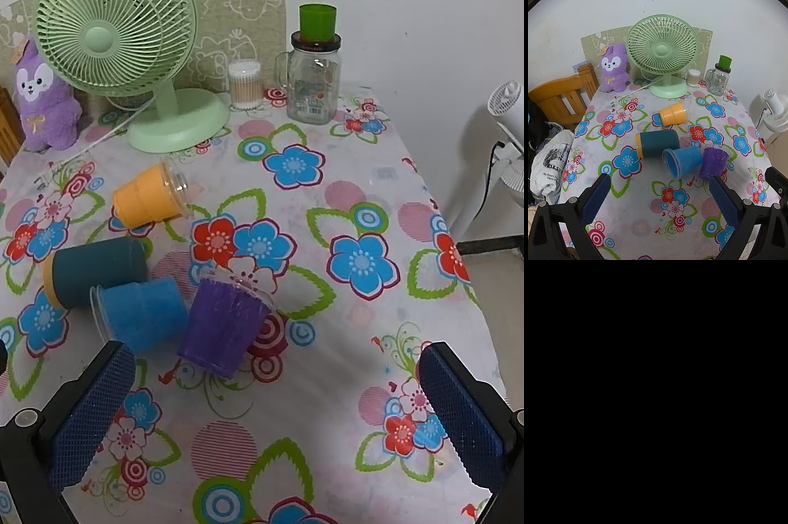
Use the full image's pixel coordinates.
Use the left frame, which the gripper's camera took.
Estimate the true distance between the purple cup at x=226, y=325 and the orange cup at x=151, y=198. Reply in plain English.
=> Estimated: 18 centimeters.
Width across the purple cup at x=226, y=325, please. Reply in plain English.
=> 6 centimeters or so.
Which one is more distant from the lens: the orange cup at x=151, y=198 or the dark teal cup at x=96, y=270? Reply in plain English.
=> The orange cup.
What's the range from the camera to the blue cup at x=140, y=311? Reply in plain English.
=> 28 centimeters from the camera.
